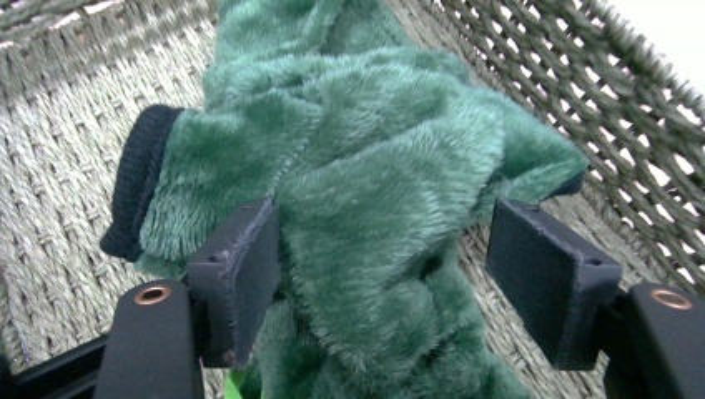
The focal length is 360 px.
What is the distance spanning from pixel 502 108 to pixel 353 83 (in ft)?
0.142

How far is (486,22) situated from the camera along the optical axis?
6.78 inches

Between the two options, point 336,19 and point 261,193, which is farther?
point 336,19

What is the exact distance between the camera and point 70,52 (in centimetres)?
19.7

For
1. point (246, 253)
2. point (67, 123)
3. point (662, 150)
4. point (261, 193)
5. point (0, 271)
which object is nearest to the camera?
point (246, 253)

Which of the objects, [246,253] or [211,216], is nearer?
[246,253]

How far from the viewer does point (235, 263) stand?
7.0cm

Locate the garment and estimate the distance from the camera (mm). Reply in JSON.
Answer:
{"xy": [374, 192], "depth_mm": 98}

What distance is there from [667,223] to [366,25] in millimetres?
159

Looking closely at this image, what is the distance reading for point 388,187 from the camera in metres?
0.103

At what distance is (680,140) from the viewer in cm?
12.2

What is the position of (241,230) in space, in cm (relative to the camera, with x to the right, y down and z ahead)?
(-2.4, 0.7, 7.9)

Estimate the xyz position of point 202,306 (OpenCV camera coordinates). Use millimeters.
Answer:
(-28, 20, 66)

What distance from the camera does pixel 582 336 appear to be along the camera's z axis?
0.232 feet

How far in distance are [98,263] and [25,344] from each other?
0.042m

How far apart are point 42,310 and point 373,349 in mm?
151

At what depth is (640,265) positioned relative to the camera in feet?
0.526

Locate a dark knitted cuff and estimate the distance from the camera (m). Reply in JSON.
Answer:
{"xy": [137, 178], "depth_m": 0.101}

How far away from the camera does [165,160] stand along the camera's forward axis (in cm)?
10.0
